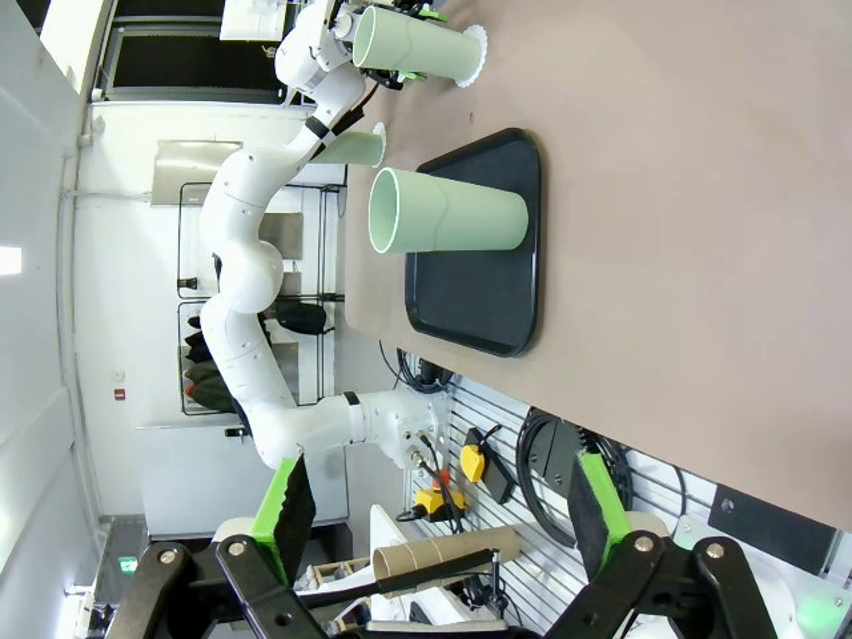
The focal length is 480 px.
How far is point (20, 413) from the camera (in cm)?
244.8
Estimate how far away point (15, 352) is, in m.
2.455
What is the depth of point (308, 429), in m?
0.935
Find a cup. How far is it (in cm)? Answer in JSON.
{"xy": [445, 211], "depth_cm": 46.0}
